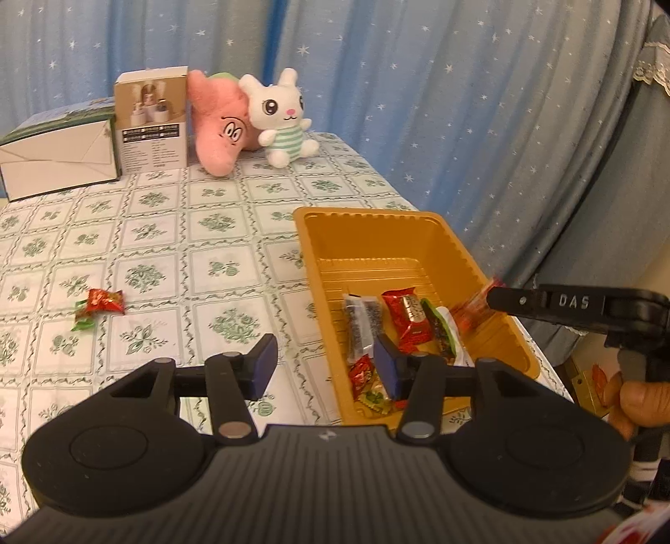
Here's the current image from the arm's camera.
Between the point at (455,68) and the point at (366,198), the one lying at greater depth is the point at (455,68).
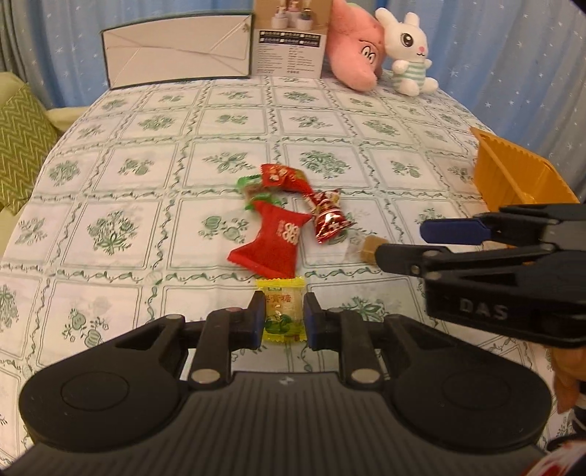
Between the point at (299,272) and the point at (284,55), the one lying at greater depth is the point at (284,55).
